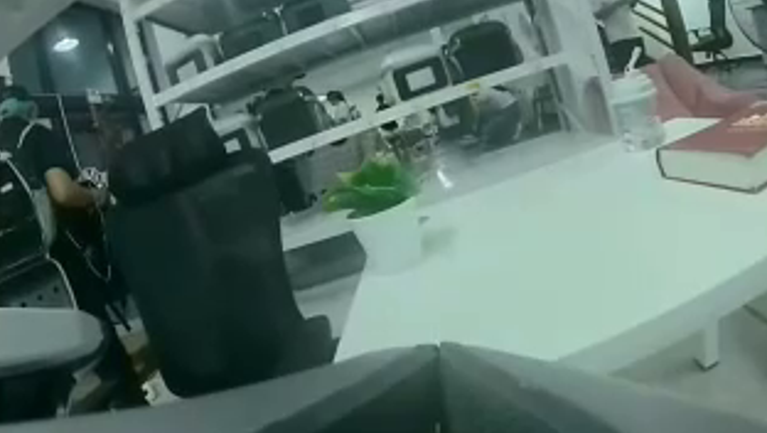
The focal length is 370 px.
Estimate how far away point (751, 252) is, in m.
0.276
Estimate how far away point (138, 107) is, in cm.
545.5
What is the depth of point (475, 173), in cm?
173.1
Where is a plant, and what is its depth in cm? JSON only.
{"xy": [377, 200], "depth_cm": 51.0}
